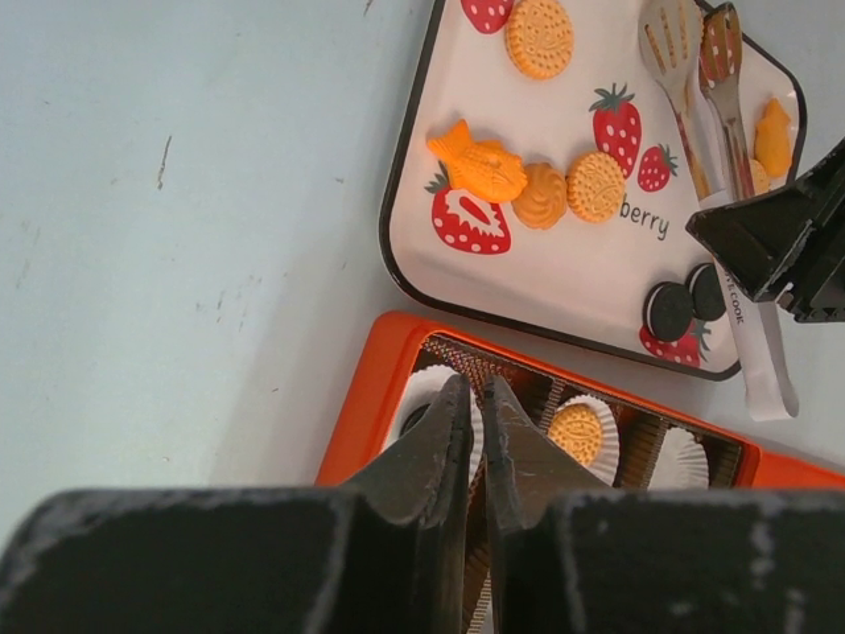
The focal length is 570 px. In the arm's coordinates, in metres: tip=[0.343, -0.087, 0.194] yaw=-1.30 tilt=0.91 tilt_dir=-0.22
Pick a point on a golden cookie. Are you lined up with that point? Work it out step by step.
Golden cookie: at (539, 25)
Going straight down, the gripper lands at: (303, 321)
Offset right in the picture ≈ 0.143 m
Offset up in the picture ≈ 0.174 m
Picture right, in the arm's axes = (cos(yaw), sin(yaw)) = (cos(-1.30), sin(-1.30)) = (0.267, -0.964)
Picture up, in the arm's axes = (-sin(yaw), cos(yaw)) = (0.964, 0.267)
Move = offset right × picture right + offset up × picture up = 0.143 × (0.267, -0.964) + 0.174 × (0.964, 0.267) = (0.206, -0.091) m
Target = tip + move = (0.343, -0.087) + (0.206, -0.091) = (0.549, -0.178) m
Length of the move = √(0.206² + (-0.091)²) = 0.225 m
Lined up (within 0.02 m)? 0.225 ≥ 0.02, so no
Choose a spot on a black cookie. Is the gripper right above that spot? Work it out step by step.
Black cookie: at (667, 309)
Going straight down, the gripper lands at: (303, 321)
Offset right in the picture ≈ 0.268 m
Offset up in the picture ≈ -0.006 m (measured in the arm's xy plane; from this camera angle, the point appears above the landing spot)
Picture right, in the arm's axes = (cos(yaw), sin(yaw)) = (cos(-1.30), sin(-1.30)) = (0.267, -0.964)
Picture up, in the arm's axes = (-sin(yaw), cos(yaw)) = (0.964, 0.267)
Move = offset right × picture right + offset up × picture up = 0.268 × (0.267, -0.964) + (-0.006) × (0.964, 0.267) = (0.066, -0.260) m
Target = tip + move = (0.343, -0.087) + (0.066, -0.260) = (0.409, -0.347) m
Length of the move = √(0.066² + (-0.260)²) = 0.268 m
Lined up (within 0.02 m)? 0.268 ≥ 0.02, so no
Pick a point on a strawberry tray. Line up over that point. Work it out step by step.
Strawberry tray: at (555, 283)
Going straight down, the gripper lands at: (303, 321)
Offset right in the picture ≈ 0.168 m
Offset up in the picture ≈ 0.017 m
Picture right, in the arm's axes = (cos(yaw), sin(yaw)) = (cos(-1.30), sin(-1.30)) = (0.267, -0.964)
Picture up, in the arm's axes = (-sin(yaw), cos(yaw)) = (0.964, 0.267)
Move = offset right × picture right + offset up × picture up = 0.168 × (0.267, -0.964) + 0.017 × (0.964, 0.267) = (0.061, -0.157) m
Target = tip + move = (0.343, -0.087) + (0.061, -0.157) = (0.404, -0.244) m
Length of the move = √(0.061² + (-0.157)²) = 0.168 m
Lined up before the move (within 0.02 m)? 0.168 ≥ 0.02, so no
